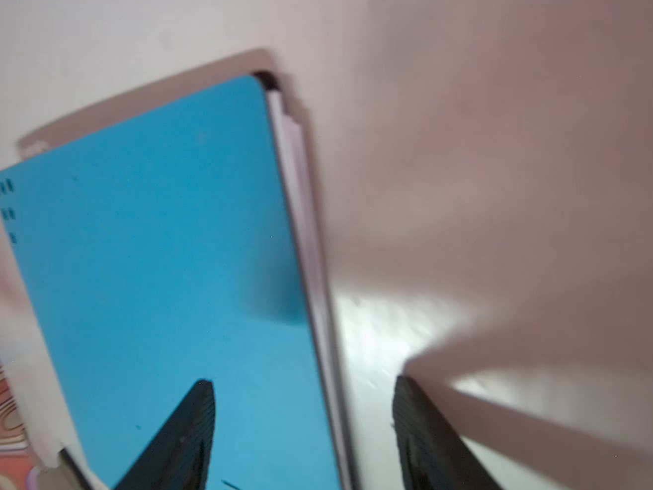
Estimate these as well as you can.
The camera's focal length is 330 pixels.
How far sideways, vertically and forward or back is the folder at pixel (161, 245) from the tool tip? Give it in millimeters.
left by 52, up by 17 and forward by 48

